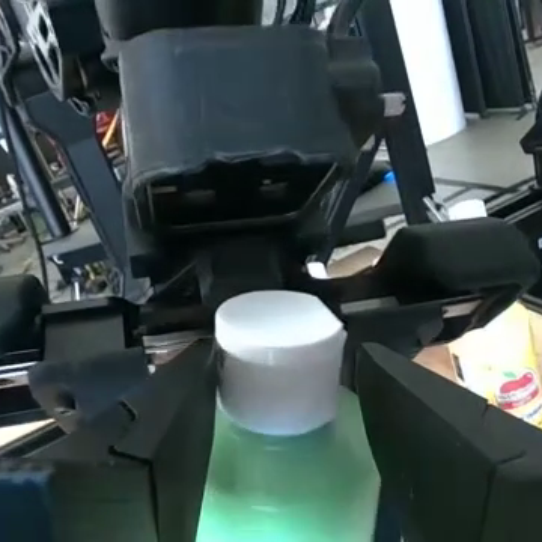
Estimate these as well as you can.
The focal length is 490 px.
Input: Picture a shutter sliding up over the image from the bottom. Which gets covered first: the white cap at pixel x=280, y=336 or the green bottle at pixel x=294, y=476?
1. the green bottle
2. the white cap
Output: 1
Input: If the picture were mirrored top-to-bottom, would the green bottle at pixel x=294, y=476 then sit nearer the top edge than the white cap at pixel x=280, y=336?
1. yes
2. no
Output: 1
